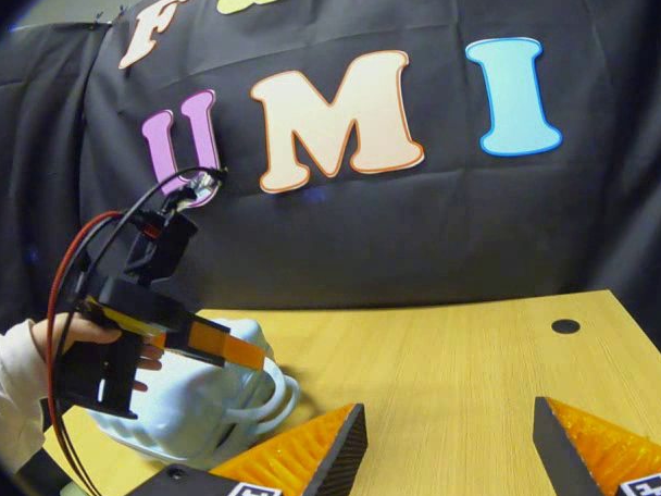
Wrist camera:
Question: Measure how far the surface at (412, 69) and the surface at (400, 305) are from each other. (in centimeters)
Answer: ~61.2 centimeters.

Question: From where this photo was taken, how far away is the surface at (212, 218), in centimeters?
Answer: ~89.8 centimeters.

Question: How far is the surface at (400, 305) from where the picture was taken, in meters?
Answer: ~0.797 meters.

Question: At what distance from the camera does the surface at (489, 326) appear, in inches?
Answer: ~24.2 inches.

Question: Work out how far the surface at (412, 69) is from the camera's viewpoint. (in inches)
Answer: ~25.6 inches.

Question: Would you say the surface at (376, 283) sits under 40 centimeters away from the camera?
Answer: No.

